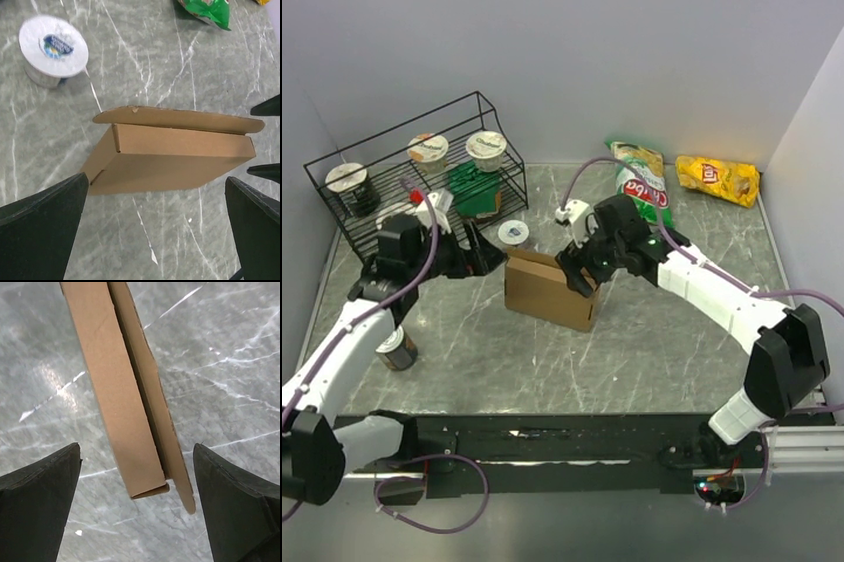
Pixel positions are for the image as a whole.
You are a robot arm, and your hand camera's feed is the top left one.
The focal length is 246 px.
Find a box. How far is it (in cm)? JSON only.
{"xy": [172, 156], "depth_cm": 24.4}
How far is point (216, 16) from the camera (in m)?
0.49
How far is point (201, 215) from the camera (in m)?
0.43
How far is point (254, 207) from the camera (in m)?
0.10
